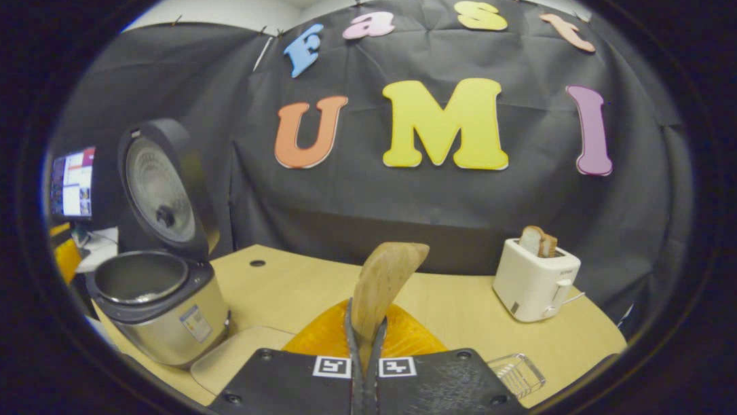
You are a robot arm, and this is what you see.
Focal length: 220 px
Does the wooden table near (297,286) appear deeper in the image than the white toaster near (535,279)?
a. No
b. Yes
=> b. Yes
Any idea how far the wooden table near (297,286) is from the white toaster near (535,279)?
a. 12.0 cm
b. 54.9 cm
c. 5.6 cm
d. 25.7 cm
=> b. 54.9 cm
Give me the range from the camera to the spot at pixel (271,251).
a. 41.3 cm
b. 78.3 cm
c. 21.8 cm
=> b. 78.3 cm
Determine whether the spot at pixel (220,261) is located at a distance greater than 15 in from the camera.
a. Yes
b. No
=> a. Yes
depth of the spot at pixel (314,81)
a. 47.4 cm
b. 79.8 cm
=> b. 79.8 cm
